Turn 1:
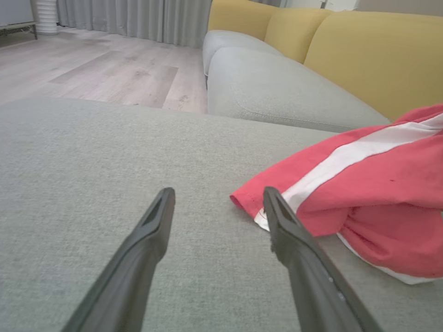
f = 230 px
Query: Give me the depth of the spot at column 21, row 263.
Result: approximately 0.14 m
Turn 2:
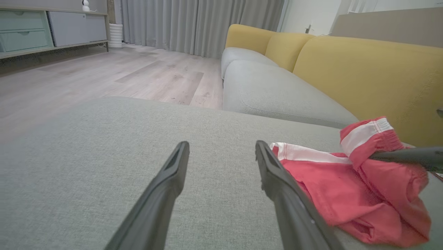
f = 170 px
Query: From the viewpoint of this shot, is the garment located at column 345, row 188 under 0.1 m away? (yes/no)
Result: no
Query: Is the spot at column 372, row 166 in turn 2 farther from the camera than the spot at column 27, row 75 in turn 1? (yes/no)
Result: no
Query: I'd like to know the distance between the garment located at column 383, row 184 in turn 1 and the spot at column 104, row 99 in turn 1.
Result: approximately 1.43 m
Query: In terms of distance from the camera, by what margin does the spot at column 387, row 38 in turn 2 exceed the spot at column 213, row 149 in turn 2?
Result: approximately 0.69 m
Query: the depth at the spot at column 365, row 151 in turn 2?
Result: approximately 0.24 m
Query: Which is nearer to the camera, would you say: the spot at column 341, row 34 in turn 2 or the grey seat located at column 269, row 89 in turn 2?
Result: the grey seat located at column 269, row 89 in turn 2
